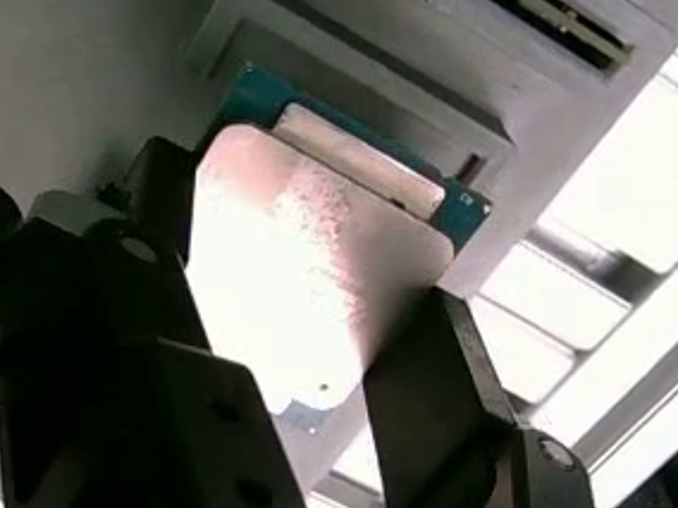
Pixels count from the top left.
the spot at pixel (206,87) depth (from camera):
17.0 cm
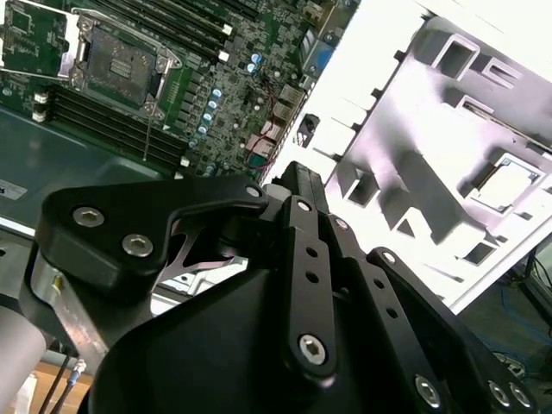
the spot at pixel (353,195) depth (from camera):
37.6 cm
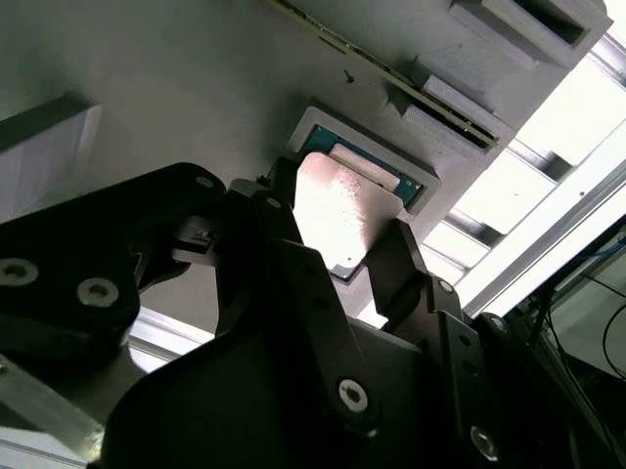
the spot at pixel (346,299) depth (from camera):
18.9 cm
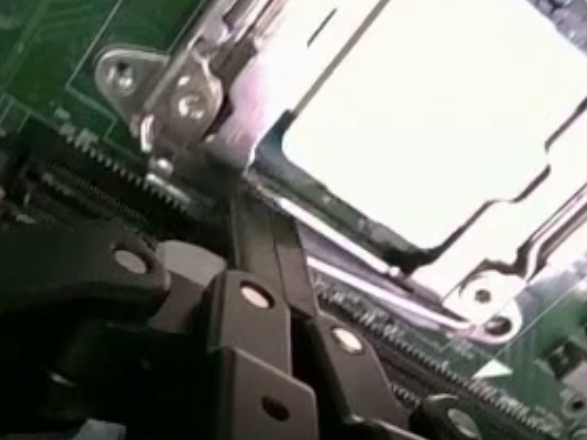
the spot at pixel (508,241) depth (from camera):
16.6 cm
